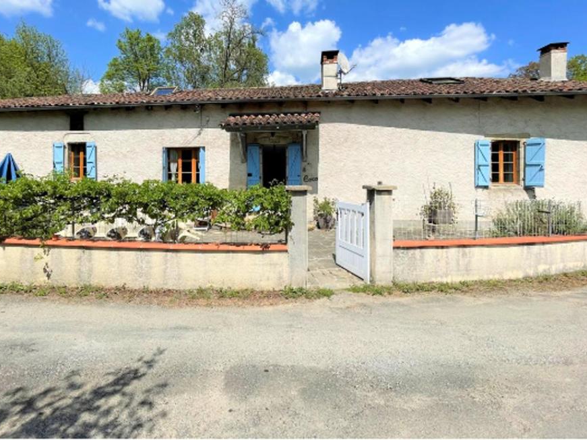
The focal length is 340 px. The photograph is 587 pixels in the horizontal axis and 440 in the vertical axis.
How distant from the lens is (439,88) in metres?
10.8

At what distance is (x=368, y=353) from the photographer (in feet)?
10.9

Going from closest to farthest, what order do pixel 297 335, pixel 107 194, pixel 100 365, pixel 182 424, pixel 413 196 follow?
pixel 182 424, pixel 100 365, pixel 297 335, pixel 107 194, pixel 413 196

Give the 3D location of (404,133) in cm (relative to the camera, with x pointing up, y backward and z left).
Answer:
(269, -1078, -342)

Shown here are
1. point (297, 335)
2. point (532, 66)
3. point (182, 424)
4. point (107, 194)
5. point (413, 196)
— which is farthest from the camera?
point (532, 66)

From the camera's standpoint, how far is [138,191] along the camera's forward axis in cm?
502

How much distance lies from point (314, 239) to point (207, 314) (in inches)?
192

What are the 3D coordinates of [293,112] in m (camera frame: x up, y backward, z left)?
(3.38, -10.89, 0.01)

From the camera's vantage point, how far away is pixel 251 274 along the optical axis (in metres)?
5.02

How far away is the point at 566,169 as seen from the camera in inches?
424

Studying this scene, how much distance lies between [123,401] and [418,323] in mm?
3178

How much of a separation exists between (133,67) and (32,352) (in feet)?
111

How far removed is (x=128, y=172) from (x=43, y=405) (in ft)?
33.0

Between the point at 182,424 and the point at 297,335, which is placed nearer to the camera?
the point at 182,424

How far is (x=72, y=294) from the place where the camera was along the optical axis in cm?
483

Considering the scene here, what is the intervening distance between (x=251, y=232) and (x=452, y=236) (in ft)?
11.2

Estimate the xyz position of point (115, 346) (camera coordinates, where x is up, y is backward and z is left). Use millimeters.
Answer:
(-1248, -3335, 1756)

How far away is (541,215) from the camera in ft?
20.4

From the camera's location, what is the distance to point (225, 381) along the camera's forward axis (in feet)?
9.07

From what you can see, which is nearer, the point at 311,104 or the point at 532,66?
the point at 311,104

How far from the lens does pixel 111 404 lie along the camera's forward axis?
2416 mm

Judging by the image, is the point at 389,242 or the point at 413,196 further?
the point at 413,196

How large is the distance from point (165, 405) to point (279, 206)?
3068 millimetres
